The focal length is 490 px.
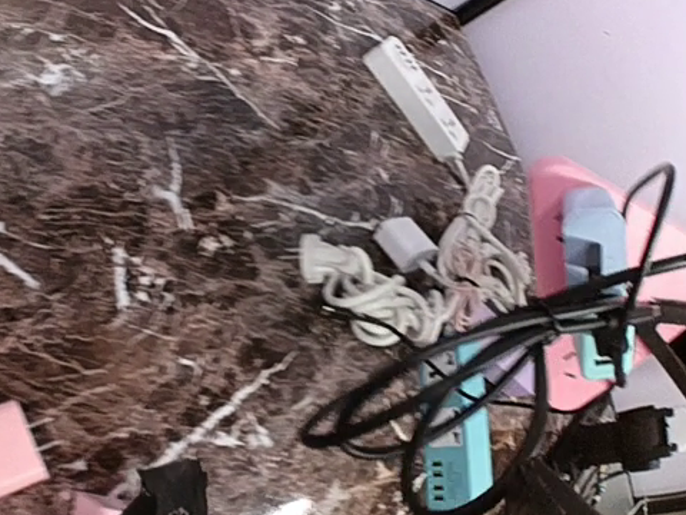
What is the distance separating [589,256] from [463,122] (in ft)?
1.69

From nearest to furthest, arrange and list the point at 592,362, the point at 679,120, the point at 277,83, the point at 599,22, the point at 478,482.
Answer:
the point at 592,362 → the point at 478,482 → the point at 277,83 → the point at 679,120 → the point at 599,22

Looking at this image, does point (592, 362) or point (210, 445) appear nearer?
point (592, 362)

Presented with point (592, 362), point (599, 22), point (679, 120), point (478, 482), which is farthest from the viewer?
point (599, 22)

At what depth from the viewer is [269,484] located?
11.90 inches

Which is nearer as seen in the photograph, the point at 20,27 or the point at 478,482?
the point at 20,27

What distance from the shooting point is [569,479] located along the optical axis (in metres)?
0.56

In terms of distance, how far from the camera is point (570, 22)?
2.418 ft

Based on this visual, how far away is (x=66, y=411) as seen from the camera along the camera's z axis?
0.757 feet

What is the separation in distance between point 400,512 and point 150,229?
0.30 metres

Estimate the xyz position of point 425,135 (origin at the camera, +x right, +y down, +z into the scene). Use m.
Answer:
(0.098, -0.145, 0.565)

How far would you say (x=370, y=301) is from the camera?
35.8 centimetres

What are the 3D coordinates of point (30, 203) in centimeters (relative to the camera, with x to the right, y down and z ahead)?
(-18.3, -2.9, 24.7)

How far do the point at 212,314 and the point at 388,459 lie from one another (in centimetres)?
18.9

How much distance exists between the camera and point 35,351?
22.8cm

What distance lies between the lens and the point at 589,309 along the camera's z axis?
0.17 meters

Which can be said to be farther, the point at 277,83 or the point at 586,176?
the point at 277,83

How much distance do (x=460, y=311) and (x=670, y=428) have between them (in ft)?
1.20

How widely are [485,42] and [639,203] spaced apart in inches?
29.78

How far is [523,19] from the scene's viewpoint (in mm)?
797

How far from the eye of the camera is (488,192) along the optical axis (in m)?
0.54

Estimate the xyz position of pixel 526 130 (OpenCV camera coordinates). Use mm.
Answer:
(335, -228, 832)
